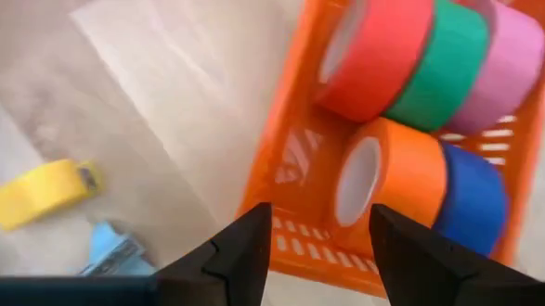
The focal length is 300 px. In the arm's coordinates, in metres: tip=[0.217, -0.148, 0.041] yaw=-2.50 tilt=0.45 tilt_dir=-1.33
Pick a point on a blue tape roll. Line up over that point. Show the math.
Blue tape roll: at (473, 212)
Where the gripper would land: (296, 205)
Gap right in the image: about 0.059 m
Gap up in the image: about 0.001 m
Image right, in the arm's axes = (cos(yaw), sin(yaw)) = (cos(-2.50), sin(-2.50)) = (-0.801, -0.598)
Image up, in the arm's axes = (-sin(yaw), cos(yaw)) = (0.598, -0.801)
Move = gap right * image right + gap up * image up = 0.059 * (-0.801, -0.598) + 0.001 * (0.598, -0.801) = (-0.047, -0.036) m
Goal = tip + move = (0.217, -0.148) + (-0.047, -0.036) = (0.170, -0.184) m
Length of the move = sqrt((-0.047)^2 + (-0.036)^2) = 0.059 m
Lined up already (within 0.02 m)? 0.059 >= 0.02, so no
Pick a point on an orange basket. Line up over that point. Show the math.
Orange basket: at (295, 167)
Where the gripper would land: (296, 205)
Gap right in the image: about -0.001 m
Gap up in the image: about 0.021 m
Image right, in the arm's axes = (cos(yaw), sin(yaw)) = (cos(-2.50), sin(-2.50)) = (-0.801, -0.598)
Image up, in the arm's axes = (-sin(yaw), cos(yaw)) = (0.598, -0.801)
Move = gap right * image right + gap up * image up = -0.001 * (-0.801, -0.598) + 0.021 * (0.598, -0.801) = (0.013, -0.016) m
Goal = tip + move = (0.217, -0.148) + (0.013, -0.016) = (0.230, -0.164) m
Length of the move = sqrt(0.013^2 + (-0.016)^2) = 0.021 m
Lined up already (within 0.02 m)? 0.021 >= 0.02, so no
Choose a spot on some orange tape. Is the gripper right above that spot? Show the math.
Orange tape: at (393, 172)
Where the gripper would land: (296, 205)
Gap right in the image: about 0.027 m
Gap up in the image: about 0.016 m
Image right, in the arm's axes = (cos(yaw), sin(yaw)) = (cos(-2.50), sin(-2.50)) = (-0.801, -0.598)
Image up, in the arm's axes = (-sin(yaw), cos(yaw)) = (0.598, -0.801)
Move = gap right * image right + gap up * image up = 0.027 * (-0.801, -0.598) + 0.016 * (0.598, -0.801) = (-0.012, -0.029) m
Goal = tip + move = (0.217, -0.148) + (-0.012, -0.029) = (0.205, -0.177) m
Length of the move = sqrt((-0.012)^2 + (-0.029)^2) = 0.031 m
Lined up (within 0.02 m)? 0.031 >= 0.02, so no
